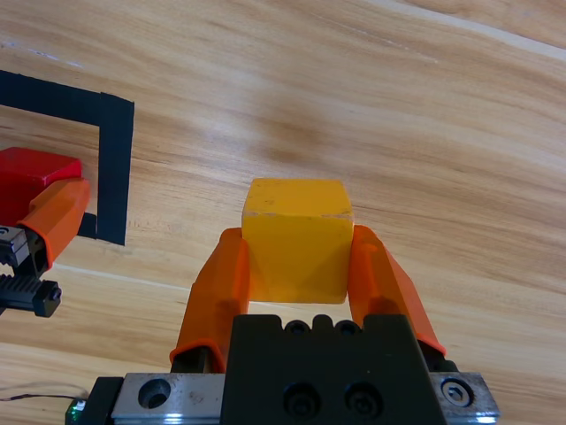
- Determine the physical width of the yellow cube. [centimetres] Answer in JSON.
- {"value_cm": 3.9}
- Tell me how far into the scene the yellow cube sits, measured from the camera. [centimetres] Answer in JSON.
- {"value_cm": 12.5}
